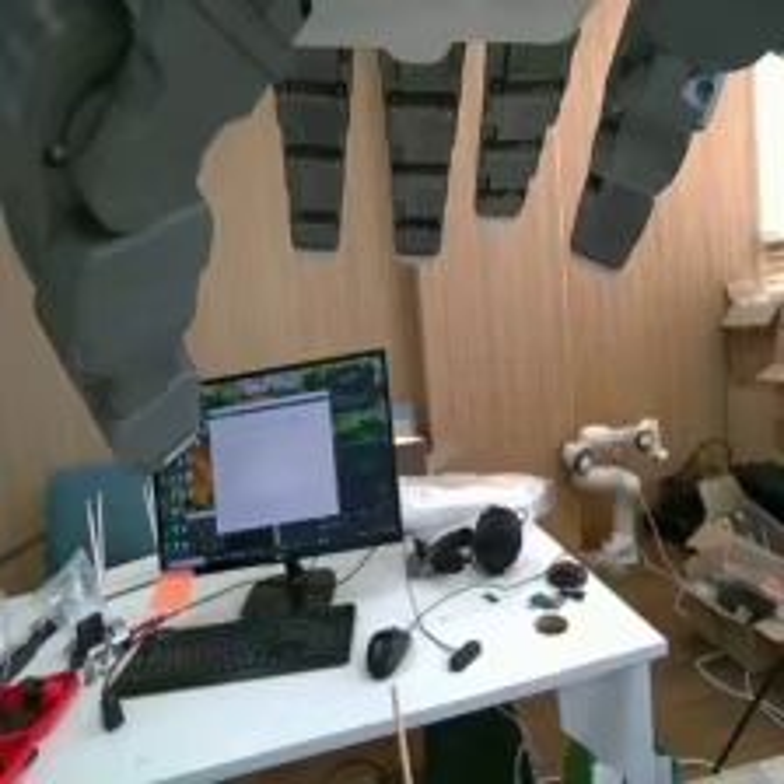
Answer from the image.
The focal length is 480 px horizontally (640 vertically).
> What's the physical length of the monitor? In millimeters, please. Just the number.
536
